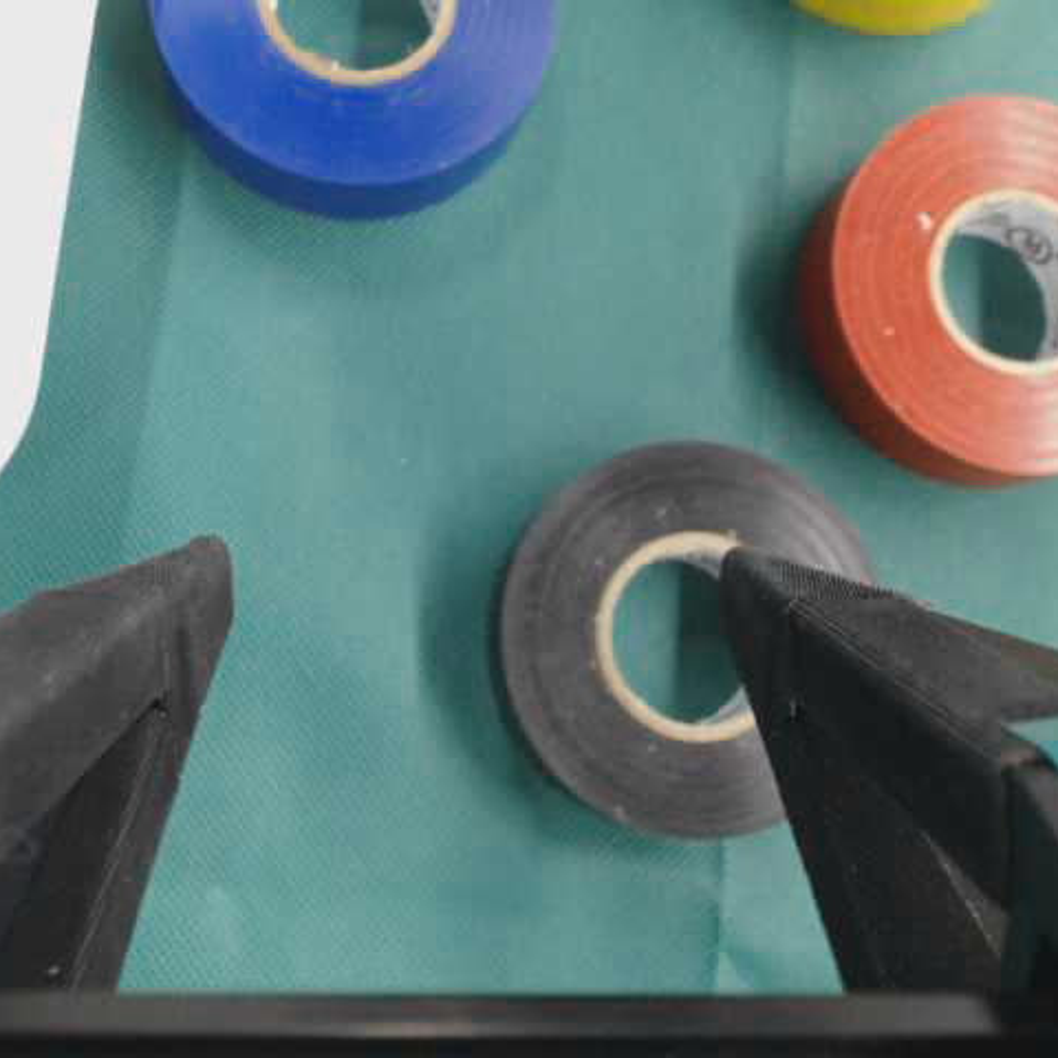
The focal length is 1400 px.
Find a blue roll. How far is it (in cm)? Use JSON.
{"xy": [336, 142], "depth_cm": 25.1}
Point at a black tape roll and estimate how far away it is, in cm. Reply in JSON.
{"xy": [688, 501], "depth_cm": 24.9}
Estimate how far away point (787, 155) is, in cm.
28.2
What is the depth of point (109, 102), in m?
0.26
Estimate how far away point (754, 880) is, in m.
0.26
